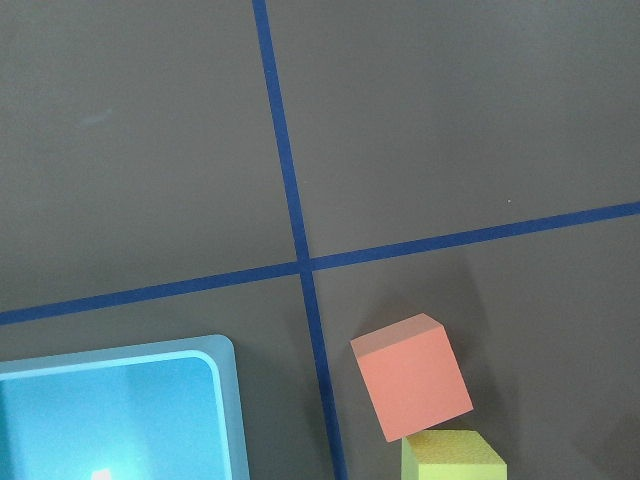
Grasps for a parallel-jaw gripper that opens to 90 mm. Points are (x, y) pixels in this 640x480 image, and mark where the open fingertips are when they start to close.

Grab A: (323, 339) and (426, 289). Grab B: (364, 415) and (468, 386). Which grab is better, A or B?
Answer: B

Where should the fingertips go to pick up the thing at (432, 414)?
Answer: [[352, 392], [460, 351]]

